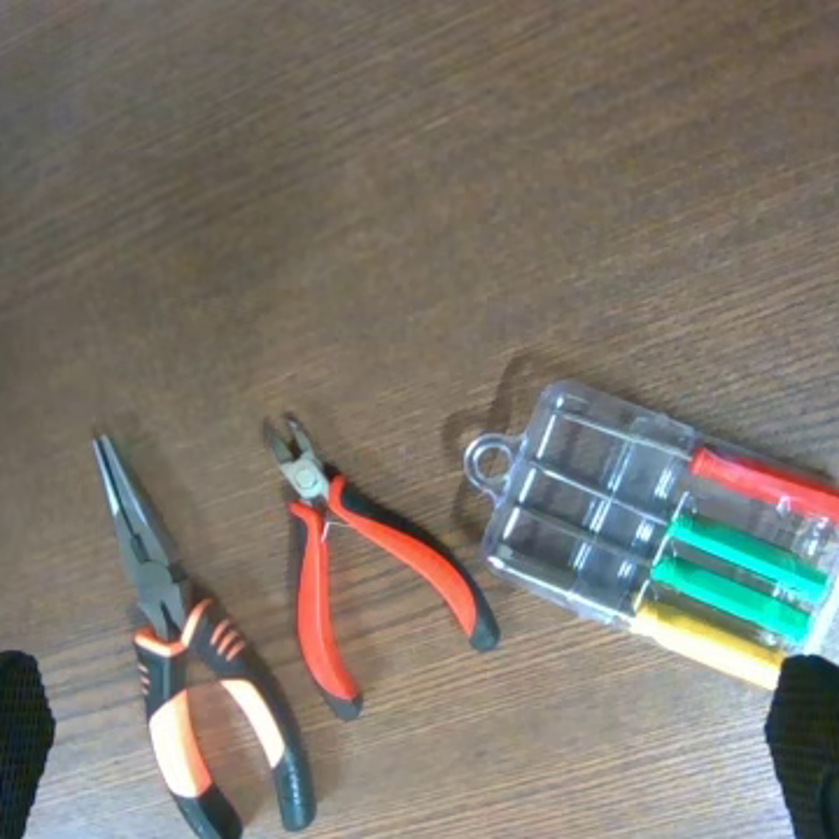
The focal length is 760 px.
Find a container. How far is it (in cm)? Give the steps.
Pixel: (695, 544)
Edge pixels: (466, 452), (838, 601)
Span in the image = √((838 - 466)² + (601 - 452)²) = 401 px
Actual span ≈ 13.2 cm
Distance = focal length × actual span / span in the image = 760 × 13.2 / 401 = 25.0 cm
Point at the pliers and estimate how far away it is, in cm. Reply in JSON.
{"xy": [187, 628], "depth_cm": 28.3}
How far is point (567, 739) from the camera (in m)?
0.272
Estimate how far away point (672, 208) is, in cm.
26.3
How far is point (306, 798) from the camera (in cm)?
28.3
